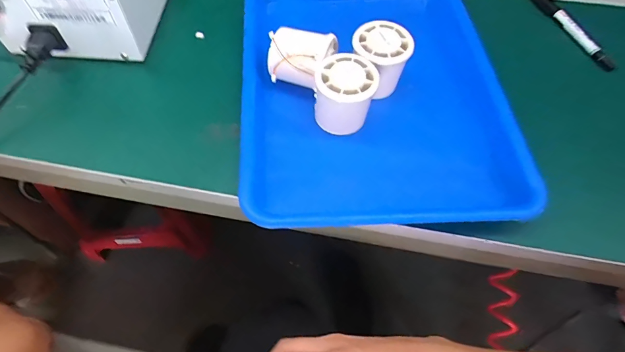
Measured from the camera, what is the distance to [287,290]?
101.8 cm

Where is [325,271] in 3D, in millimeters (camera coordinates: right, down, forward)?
(31, 249, 979)

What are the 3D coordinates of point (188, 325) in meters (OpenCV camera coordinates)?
(-0.371, 0.445, 1.086)

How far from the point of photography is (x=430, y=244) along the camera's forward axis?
35.1 cm

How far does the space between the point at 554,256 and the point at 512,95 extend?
1.056ft

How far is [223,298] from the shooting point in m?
1.055

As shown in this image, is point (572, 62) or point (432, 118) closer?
point (432, 118)

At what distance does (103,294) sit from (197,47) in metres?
0.901

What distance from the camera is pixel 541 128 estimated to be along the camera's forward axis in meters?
0.590

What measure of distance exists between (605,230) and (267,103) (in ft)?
2.087

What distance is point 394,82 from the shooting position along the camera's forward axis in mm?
375

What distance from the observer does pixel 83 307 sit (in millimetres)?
1007

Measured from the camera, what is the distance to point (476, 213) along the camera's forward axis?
1.036 feet

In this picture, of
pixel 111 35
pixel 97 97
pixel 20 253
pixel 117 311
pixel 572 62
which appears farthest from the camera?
pixel 117 311

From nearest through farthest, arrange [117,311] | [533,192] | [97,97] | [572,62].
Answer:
1. [533,192]
2. [97,97]
3. [572,62]
4. [117,311]

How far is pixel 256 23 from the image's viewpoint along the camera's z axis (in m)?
0.430

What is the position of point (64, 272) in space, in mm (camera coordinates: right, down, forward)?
(-678, 264, 967)

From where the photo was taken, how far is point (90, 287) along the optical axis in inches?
39.67

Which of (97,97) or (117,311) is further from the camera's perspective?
(117,311)

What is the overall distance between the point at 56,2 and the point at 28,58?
0.210 ft

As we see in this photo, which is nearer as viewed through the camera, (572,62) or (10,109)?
(10,109)

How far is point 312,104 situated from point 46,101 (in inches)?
11.87

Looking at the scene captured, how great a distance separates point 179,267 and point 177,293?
3.44 inches
